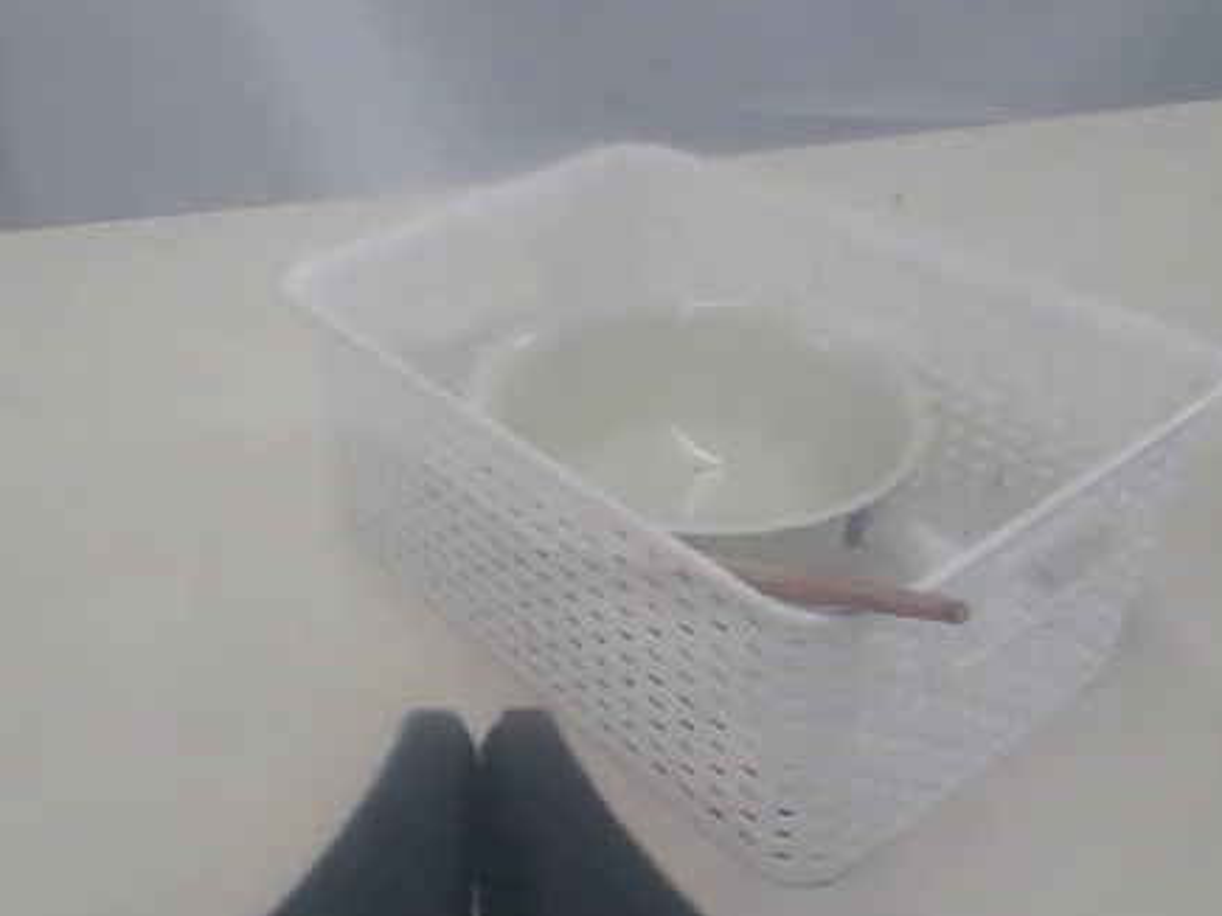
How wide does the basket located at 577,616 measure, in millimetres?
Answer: 245 millimetres
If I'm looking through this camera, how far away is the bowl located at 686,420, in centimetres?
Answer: 47.2 centimetres
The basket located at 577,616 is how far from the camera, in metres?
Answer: 0.335 metres
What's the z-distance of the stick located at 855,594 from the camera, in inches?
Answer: 10.6 inches
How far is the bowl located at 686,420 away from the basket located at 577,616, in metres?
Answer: 0.154 metres
